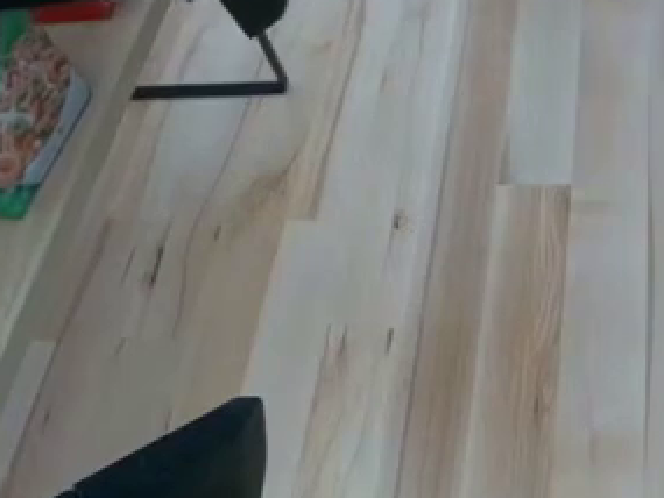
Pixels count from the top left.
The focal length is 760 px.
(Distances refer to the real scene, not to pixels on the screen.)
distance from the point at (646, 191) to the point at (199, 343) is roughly two hundred seventy-eight millimetres
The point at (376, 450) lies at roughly three hundred ninety-one millimetres from the camera.
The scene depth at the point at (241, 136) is five hundred thirty-eight millimetres.
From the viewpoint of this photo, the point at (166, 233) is five hundred nine millimetres away.
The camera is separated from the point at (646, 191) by four hundred twenty-six millimetres.
